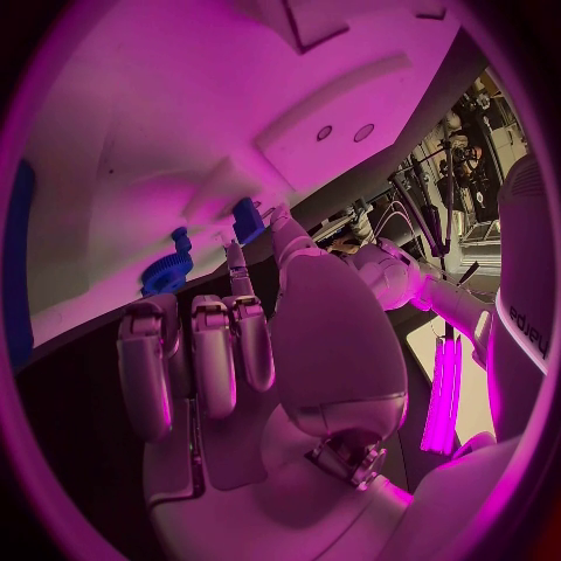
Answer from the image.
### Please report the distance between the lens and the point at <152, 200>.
Estimated at 6.9 cm.

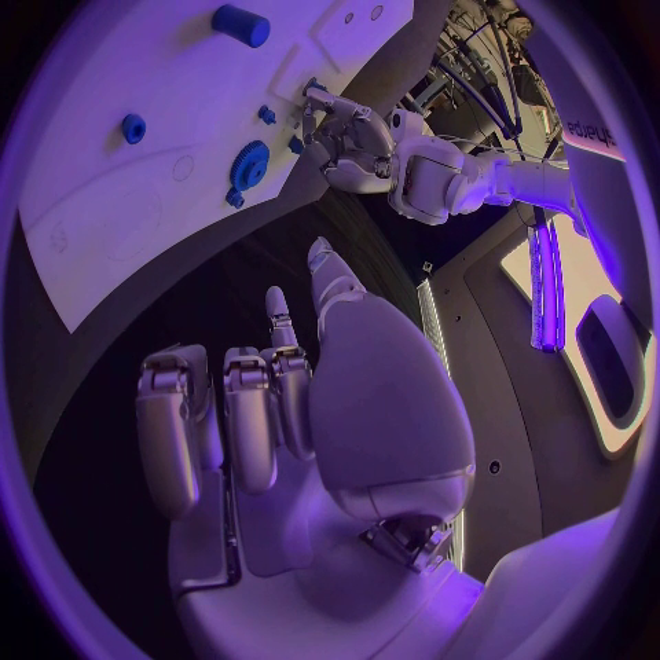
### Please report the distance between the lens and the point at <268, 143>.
Estimated at 20.1 cm.

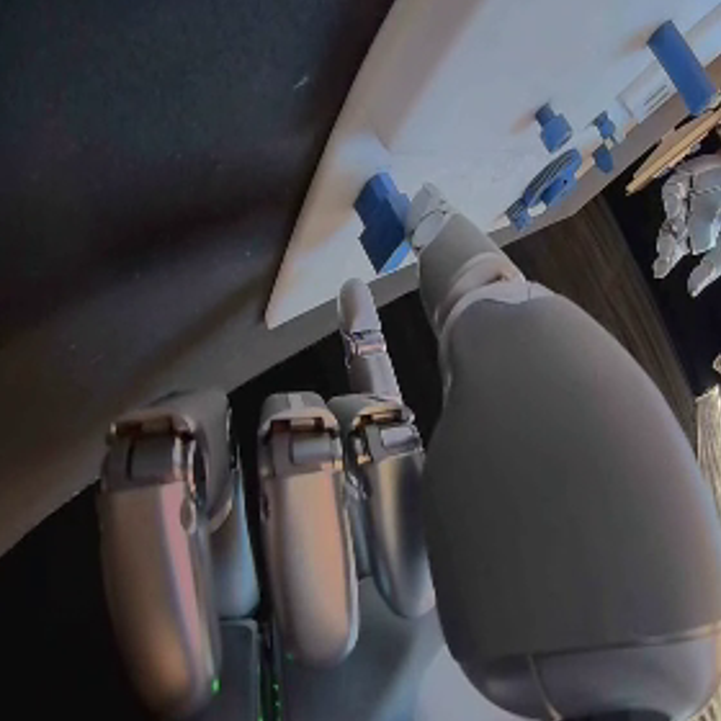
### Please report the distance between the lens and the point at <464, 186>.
Estimated at 17.1 cm.

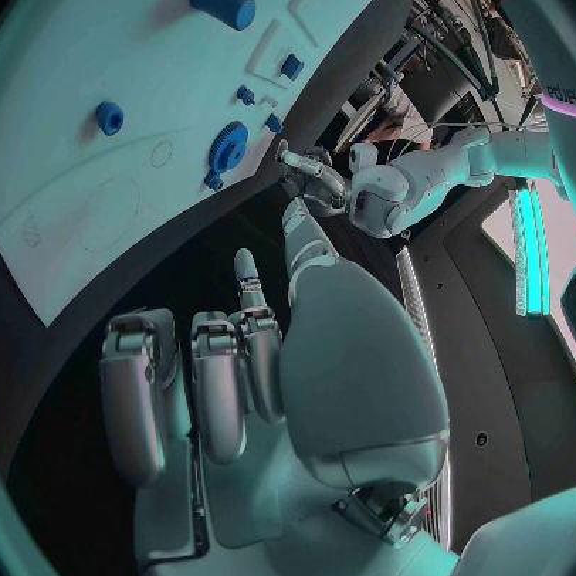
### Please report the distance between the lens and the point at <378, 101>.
Estimated at 119.0 cm.

